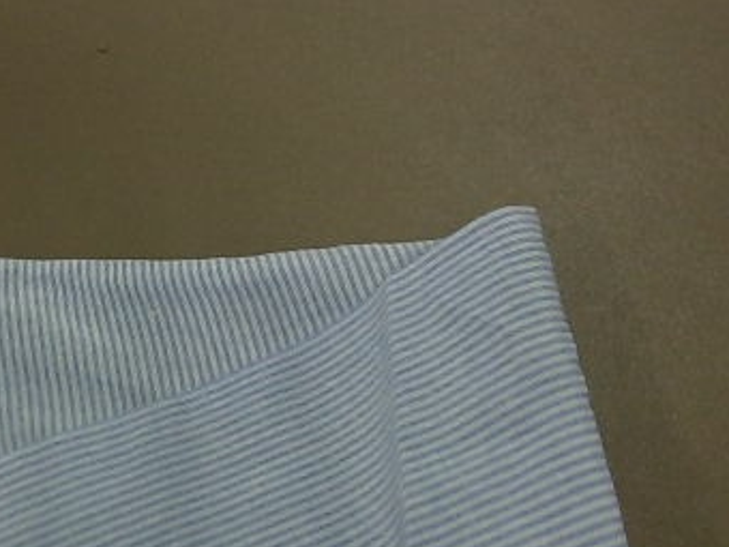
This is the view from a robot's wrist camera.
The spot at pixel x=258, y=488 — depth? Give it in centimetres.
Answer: ~22.5 centimetres
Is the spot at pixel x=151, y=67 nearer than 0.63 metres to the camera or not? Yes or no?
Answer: yes
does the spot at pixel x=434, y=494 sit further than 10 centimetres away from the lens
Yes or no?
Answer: yes
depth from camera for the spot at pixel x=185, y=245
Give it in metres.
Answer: ~0.270 metres
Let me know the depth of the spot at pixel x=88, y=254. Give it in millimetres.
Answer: ~275 millimetres
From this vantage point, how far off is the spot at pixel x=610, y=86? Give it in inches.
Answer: ~10.7 inches
